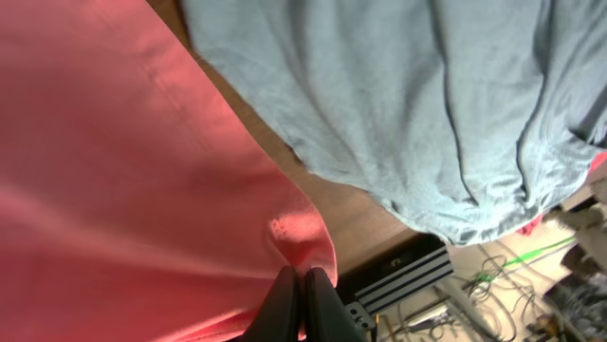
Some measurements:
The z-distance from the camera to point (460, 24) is 0.155 meters.
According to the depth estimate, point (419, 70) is 0.168 meters from the camera.
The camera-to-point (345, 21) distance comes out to 0.153 meters.
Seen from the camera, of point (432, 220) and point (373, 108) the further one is point (432, 220).
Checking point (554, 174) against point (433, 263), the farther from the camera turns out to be point (433, 263).
